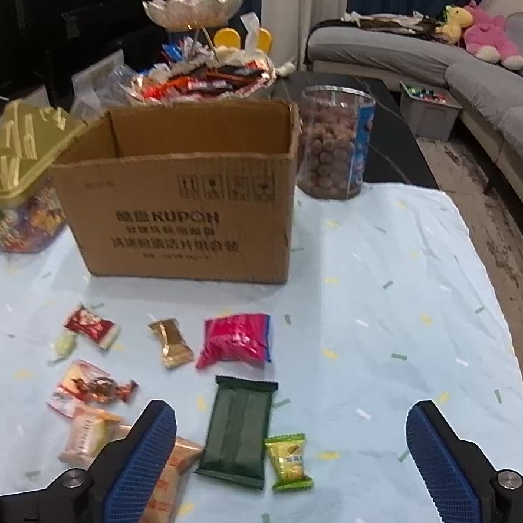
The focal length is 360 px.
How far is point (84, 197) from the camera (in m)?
0.297
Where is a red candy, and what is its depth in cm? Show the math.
Position in the image: (234, 338)
Opposite edges: (204, 342), (268, 339)
Apparent size = √((268 - 204)² + (342 - 339)²) = 64 px
Actual size ≈ 5.6 cm
Depth = focal length × actual size / apparent size = 360 × 5.6 / 64 = 31.5 cm
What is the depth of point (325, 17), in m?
2.007
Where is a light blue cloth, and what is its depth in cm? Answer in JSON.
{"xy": [389, 279], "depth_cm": 39.8}
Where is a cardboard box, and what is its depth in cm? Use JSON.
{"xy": [186, 189], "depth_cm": 29.2}
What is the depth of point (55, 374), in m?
0.301
